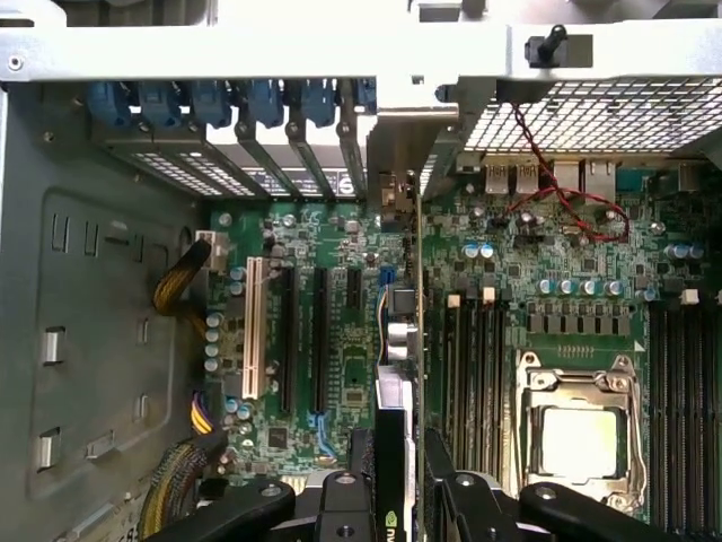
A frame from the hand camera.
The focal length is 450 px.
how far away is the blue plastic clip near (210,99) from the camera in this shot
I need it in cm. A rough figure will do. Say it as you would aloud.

Sixteen centimetres.

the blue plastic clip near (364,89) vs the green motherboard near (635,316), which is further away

The green motherboard.

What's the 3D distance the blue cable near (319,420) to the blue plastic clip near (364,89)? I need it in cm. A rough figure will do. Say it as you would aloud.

Nineteen centimetres.

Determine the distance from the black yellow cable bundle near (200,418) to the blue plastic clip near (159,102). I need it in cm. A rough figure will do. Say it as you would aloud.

Seventeen centimetres.

